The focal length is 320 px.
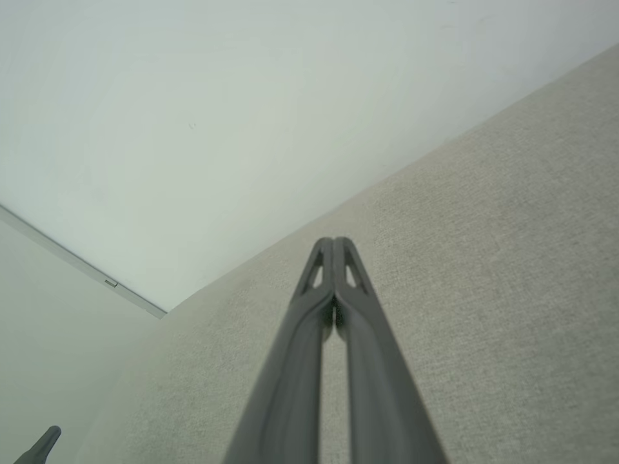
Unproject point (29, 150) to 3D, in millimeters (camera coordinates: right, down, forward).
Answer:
(-699, -204, 796)

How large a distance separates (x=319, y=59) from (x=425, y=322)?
49.8 cm

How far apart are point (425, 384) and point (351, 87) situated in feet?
1.706

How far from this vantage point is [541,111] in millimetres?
322

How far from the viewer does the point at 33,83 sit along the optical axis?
0.680 m

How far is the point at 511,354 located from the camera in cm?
18.1

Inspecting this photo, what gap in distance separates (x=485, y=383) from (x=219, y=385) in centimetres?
28.8

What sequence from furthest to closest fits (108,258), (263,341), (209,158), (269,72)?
(108,258)
(209,158)
(269,72)
(263,341)

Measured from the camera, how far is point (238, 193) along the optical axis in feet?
2.488

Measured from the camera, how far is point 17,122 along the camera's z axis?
75.2 centimetres

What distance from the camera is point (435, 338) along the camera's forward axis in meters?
0.221

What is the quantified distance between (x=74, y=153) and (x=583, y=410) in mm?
988

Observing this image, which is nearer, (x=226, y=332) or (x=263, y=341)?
(x=263, y=341)

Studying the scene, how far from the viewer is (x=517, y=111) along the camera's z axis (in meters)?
0.356

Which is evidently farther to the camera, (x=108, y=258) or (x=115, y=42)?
(x=108, y=258)

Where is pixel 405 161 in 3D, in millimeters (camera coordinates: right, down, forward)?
(199, -148, 636)

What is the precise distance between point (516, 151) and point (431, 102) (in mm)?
307

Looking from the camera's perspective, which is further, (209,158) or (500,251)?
(209,158)

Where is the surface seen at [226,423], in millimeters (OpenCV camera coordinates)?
(-82, 189, 313)

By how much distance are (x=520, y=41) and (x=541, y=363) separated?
54.3cm

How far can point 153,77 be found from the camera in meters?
0.625

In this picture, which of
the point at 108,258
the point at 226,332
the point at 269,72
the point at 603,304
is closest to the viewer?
the point at 603,304

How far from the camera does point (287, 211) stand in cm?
76.8
